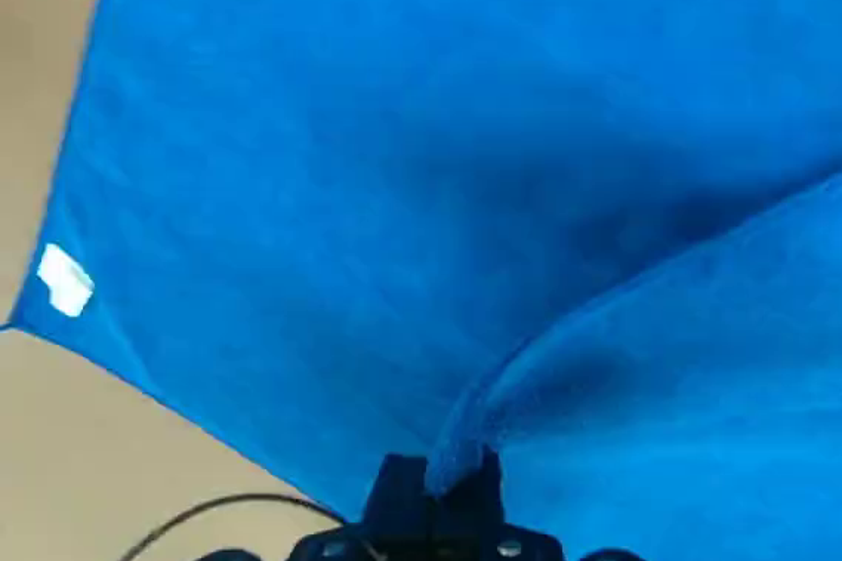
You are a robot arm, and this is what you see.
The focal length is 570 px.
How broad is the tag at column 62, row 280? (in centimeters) 3.1 centimeters.
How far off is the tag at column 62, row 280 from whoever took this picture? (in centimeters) 29.9 centimeters.
